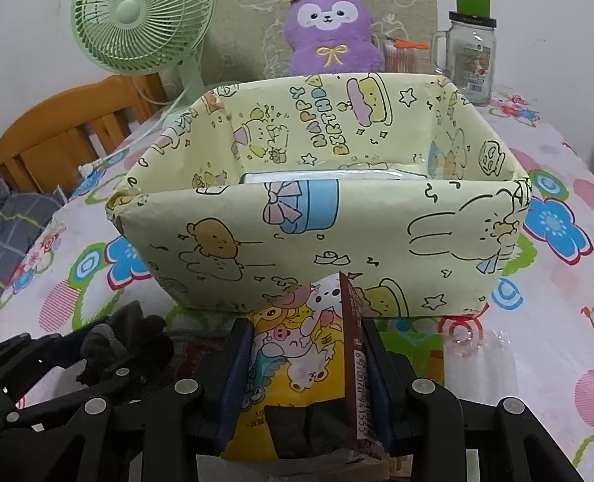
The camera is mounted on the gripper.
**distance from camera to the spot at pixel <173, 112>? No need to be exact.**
About 45 centimetres.

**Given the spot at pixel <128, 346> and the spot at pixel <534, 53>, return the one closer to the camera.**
The spot at pixel <128, 346>.

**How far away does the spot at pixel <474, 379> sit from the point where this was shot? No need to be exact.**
About 14 centimetres.

